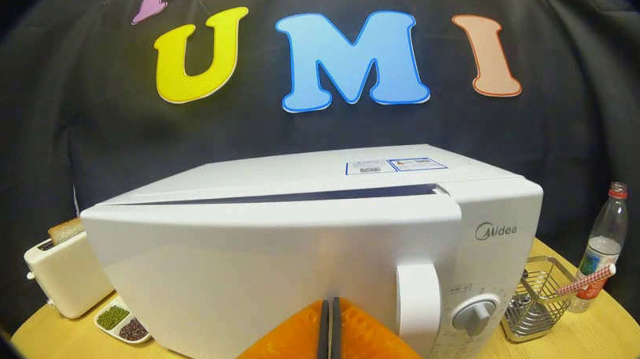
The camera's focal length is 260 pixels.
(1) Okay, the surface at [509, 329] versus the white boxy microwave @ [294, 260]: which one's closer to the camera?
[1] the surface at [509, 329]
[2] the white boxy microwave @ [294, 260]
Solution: 2
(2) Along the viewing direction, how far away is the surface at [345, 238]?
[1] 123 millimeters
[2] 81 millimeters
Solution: 1
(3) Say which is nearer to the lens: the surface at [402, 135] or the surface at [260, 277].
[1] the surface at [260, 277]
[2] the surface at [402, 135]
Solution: 1
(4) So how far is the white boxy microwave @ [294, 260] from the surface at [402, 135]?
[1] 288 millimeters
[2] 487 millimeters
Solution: 2
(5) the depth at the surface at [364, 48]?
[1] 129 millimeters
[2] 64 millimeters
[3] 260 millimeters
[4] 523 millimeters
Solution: 4
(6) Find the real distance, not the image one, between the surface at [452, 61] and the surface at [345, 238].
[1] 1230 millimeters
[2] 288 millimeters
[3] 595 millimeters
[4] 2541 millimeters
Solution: 3
